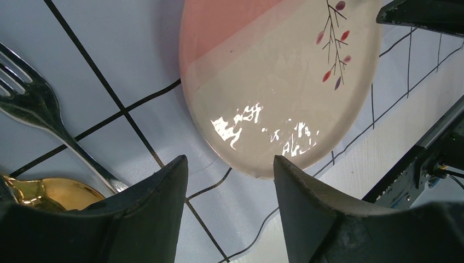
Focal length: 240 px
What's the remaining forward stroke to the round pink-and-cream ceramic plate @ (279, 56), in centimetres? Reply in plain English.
To be level with the round pink-and-cream ceramic plate @ (279, 56), the gripper must still advance 7.9cm.

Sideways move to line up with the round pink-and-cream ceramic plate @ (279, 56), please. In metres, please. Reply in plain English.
The left/right displacement of the round pink-and-cream ceramic plate @ (279, 56) relative to the tool tip is 0.037m to the right.

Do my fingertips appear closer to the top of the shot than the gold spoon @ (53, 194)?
Yes.

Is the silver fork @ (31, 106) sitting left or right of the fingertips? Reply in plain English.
From the hand's current position, the silver fork @ (31, 106) is to the left.

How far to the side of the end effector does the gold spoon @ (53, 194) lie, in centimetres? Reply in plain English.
For the fingers to line up with the gold spoon @ (53, 194), the hand should shift 9.7cm to the left.

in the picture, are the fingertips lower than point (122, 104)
Yes.

